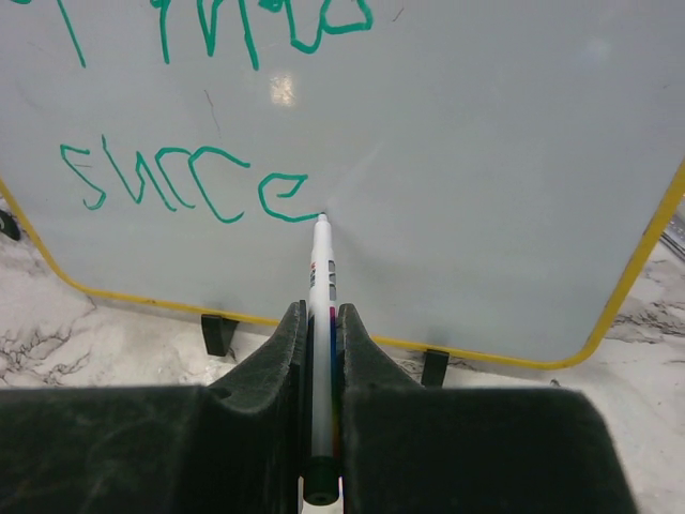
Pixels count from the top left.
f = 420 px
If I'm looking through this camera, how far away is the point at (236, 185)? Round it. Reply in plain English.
The camera is separated from the point at (236, 185) by 8 inches.
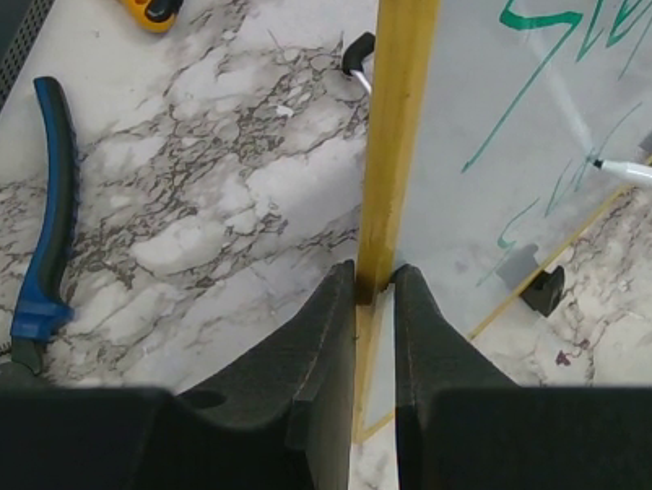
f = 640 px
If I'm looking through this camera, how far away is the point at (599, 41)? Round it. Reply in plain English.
The camera is separated from the point at (599, 41) by 5 inches.
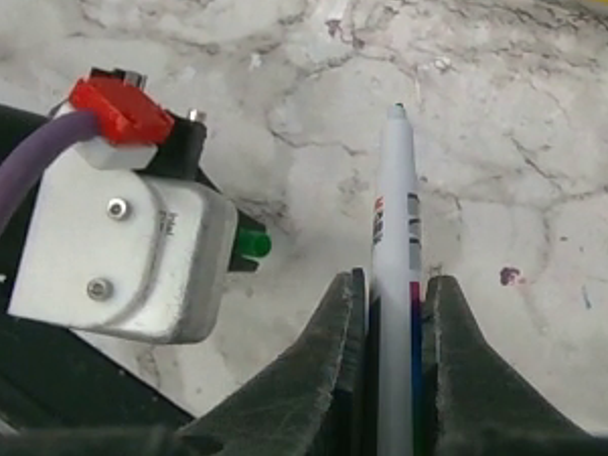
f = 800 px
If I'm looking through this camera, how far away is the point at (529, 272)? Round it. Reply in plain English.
The camera is separated from the point at (529, 272) by 14 inches.
